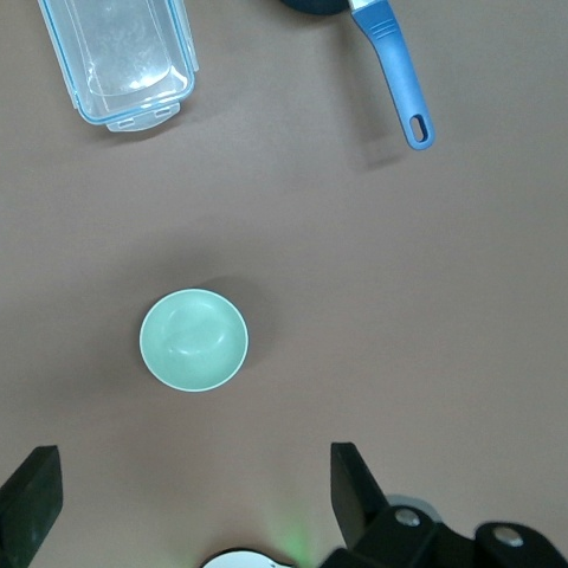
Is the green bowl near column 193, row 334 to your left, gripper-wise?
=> yes
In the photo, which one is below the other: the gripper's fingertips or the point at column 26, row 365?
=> the gripper's fingertips
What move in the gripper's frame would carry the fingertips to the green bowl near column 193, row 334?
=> left: 29mm, then down: 57mm, then forward: 445mm
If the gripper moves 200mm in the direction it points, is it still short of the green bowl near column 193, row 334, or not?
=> yes
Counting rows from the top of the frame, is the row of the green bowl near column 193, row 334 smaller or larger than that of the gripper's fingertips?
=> smaller
